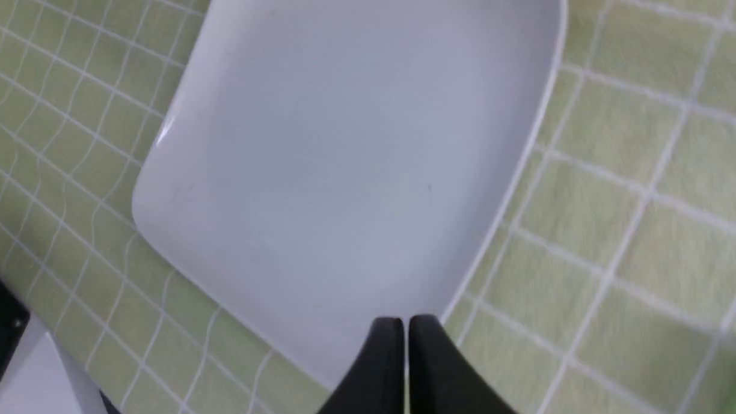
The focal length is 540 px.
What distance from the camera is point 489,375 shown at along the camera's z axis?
0.903 feet

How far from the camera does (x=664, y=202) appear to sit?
24.8cm

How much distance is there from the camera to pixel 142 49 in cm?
45.3

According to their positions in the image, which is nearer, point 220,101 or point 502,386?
point 502,386

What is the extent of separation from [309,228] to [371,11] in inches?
5.43

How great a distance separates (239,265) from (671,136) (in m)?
0.26

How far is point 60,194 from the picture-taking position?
482 millimetres

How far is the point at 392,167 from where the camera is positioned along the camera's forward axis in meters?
0.31

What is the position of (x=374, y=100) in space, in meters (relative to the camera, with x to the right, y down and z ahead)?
(0.004, -0.063, 0.326)

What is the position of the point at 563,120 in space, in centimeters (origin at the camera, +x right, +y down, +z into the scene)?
(9.9, -4.4, 27.6)

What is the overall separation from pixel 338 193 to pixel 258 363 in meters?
0.12

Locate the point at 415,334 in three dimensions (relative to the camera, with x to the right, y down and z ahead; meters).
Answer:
(0.009, 0.024, 0.103)

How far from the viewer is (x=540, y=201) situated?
0.904ft

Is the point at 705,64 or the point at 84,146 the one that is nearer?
the point at 705,64

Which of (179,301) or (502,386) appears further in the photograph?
(179,301)

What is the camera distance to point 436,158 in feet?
0.98

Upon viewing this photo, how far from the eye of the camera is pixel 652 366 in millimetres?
241

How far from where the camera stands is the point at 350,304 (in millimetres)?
314

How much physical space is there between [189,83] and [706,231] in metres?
0.33

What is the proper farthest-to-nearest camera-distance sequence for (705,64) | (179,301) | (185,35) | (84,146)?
(84,146), (185,35), (179,301), (705,64)

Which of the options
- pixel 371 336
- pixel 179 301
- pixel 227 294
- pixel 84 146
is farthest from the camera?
pixel 84 146

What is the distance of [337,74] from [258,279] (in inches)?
5.49

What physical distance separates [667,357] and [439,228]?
12.2 centimetres
